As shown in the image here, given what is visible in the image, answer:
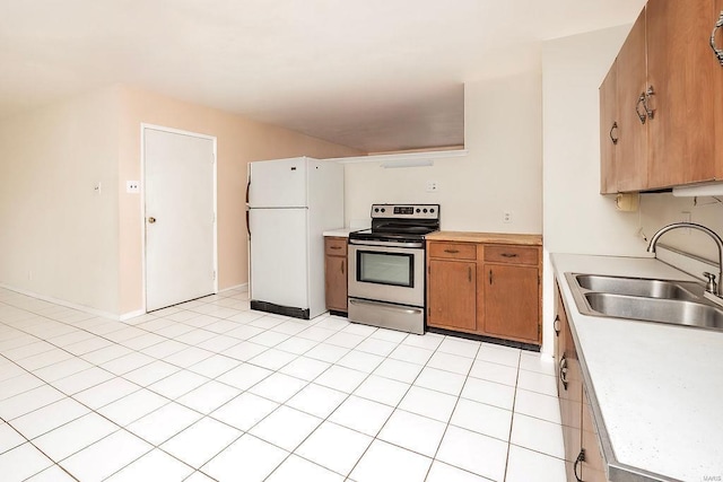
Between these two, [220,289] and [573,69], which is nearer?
[573,69]

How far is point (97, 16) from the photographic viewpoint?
2.34 meters

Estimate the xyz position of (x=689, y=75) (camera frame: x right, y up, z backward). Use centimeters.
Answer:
(92, 46, -99)

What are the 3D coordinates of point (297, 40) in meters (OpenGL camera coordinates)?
(-0.49, 1.53, -2.71)

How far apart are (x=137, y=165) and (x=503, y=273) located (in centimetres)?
377

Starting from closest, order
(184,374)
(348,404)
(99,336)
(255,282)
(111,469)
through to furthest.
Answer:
1. (111,469)
2. (348,404)
3. (184,374)
4. (99,336)
5. (255,282)

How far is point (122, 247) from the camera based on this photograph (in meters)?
3.66

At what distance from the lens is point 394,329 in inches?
133

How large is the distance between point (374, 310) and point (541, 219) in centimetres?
178

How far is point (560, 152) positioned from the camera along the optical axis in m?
2.67

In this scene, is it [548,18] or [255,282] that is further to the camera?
[255,282]

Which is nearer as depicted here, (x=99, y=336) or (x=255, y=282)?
(x=99, y=336)

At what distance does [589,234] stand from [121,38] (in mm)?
3739

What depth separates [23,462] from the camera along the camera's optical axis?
1.66 metres

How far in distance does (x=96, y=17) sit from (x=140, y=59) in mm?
662

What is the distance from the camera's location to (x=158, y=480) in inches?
60.6

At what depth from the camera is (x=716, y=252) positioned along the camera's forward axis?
64.4 inches

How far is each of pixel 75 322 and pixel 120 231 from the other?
3.45 ft

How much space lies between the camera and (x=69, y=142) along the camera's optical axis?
409 centimetres

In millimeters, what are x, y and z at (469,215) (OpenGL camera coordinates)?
(1087, 262, -3590)

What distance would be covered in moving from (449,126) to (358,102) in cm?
219

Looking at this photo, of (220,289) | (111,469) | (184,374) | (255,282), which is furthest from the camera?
(220,289)

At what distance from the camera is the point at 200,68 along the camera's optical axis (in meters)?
3.22
